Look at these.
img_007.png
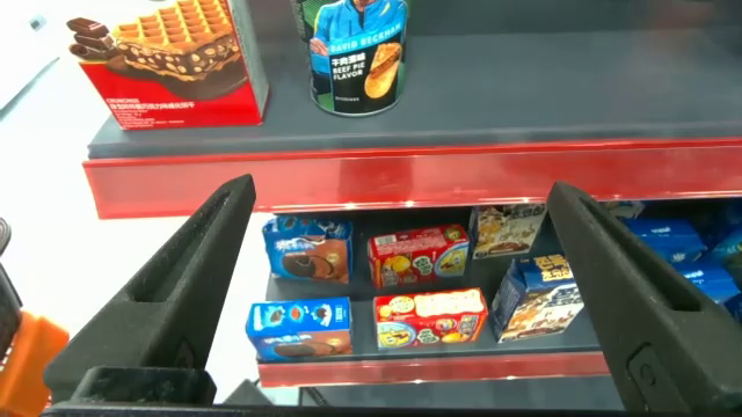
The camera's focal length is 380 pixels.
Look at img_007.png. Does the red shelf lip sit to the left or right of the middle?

right

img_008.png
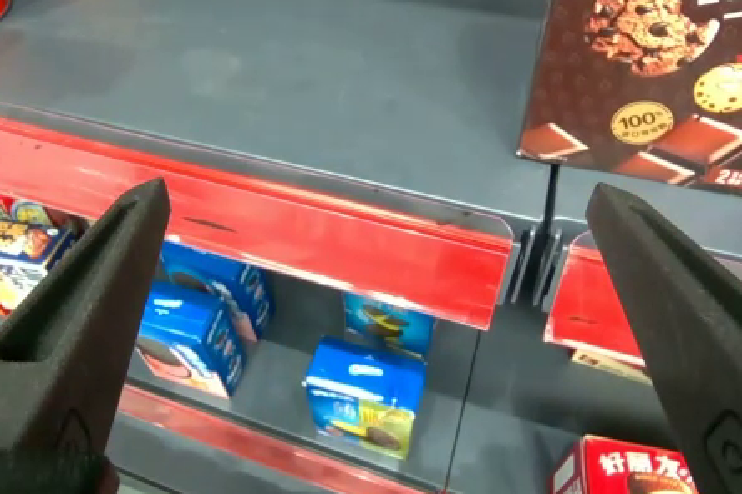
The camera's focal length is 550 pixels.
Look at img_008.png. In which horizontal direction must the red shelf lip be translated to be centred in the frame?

right

